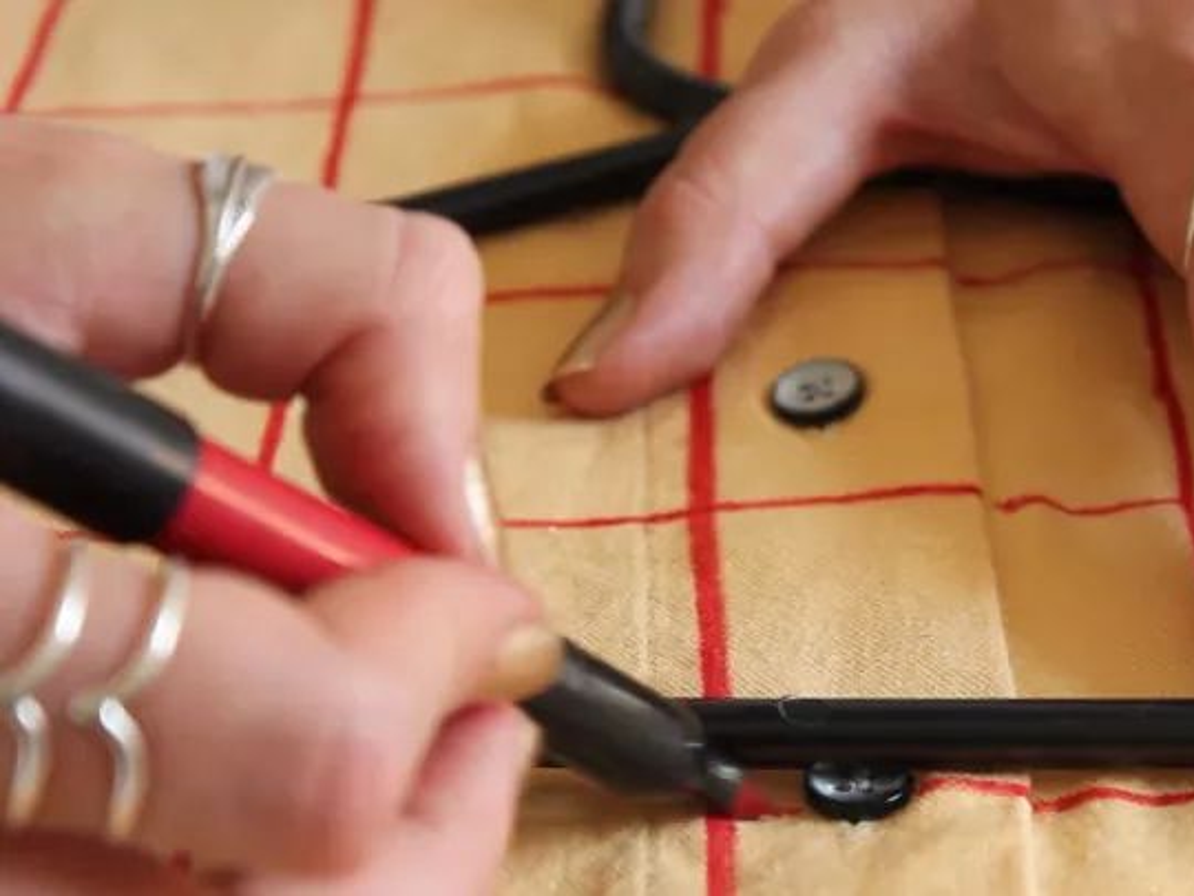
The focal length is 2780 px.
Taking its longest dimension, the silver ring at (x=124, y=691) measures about 0.02 metres.
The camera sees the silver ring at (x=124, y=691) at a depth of 0.21 metres.
